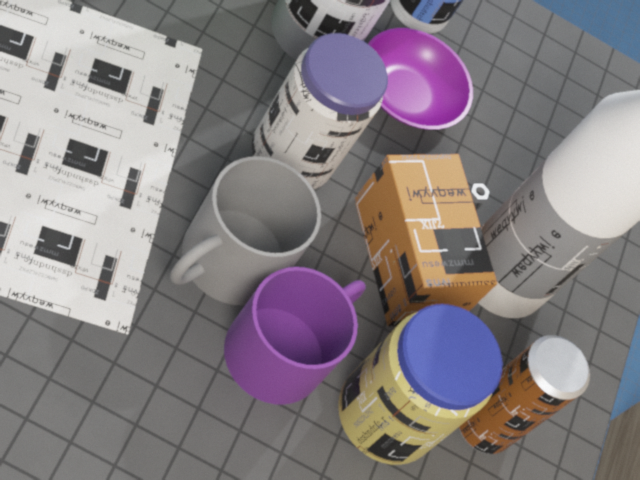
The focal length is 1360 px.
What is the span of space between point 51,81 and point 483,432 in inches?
18.42

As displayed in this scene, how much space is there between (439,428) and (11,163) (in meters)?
0.406

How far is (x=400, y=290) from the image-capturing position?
1.137 metres

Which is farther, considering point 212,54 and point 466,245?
point 212,54

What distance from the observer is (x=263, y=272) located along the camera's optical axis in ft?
3.513

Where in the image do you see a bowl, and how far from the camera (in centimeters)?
[422,79], 130.3 centimeters

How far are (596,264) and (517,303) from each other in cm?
12.9

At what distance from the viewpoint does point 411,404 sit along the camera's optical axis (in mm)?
1007

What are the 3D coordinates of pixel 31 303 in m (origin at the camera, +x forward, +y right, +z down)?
(1.056, -0.224, 0.049)

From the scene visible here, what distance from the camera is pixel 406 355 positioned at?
998mm

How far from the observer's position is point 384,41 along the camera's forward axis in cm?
128.6

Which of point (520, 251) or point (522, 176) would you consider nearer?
point (520, 251)

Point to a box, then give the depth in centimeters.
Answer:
(423, 235), 112.3 centimeters

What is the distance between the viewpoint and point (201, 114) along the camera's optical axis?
47.14 inches

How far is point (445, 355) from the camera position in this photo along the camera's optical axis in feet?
3.312

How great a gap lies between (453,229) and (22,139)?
0.365 metres

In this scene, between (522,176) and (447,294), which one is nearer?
(447,294)

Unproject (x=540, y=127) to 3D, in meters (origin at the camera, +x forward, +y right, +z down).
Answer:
(1.334, 0.216, -0.110)

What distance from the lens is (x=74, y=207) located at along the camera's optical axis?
110.9 cm
